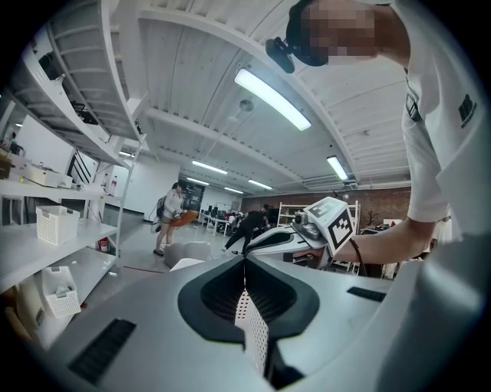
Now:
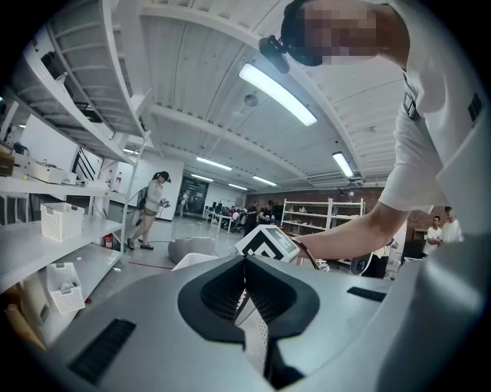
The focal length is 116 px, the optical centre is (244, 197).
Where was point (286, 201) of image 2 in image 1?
[282, 205]
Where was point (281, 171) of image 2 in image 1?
[277, 175]
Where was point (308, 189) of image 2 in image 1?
[303, 192]
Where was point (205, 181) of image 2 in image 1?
[201, 185]
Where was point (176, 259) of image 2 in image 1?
[171, 264]
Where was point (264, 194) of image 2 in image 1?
[260, 197]
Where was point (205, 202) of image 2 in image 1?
[201, 206]
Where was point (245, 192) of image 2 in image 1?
[241, 196]
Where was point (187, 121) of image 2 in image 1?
[183, 125]
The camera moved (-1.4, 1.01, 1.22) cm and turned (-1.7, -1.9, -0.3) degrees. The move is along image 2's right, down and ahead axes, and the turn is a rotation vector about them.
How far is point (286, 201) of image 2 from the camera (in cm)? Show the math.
In image 1: (282, 205)
Lens distortion: small
Corrected for the turn = (282, 205) rotated by (1.7, 1.9, 0.3) degrees = (286, 202)
Parallax in y = 202 - 201 = 1 px, too small to triangulate
Depth by eye ~ 500.8 cm
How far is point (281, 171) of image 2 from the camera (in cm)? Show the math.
In image 1: (277, 175)
Lens distortion: small
Corrected for the turn = (277, 175) rotated by (1.7, 1.9, 0.3) degrees = (282, 171)
Parallax in x = 282 - 281 = 1 px, too small to triangulate
Depth by eye ~ 444.2 cm
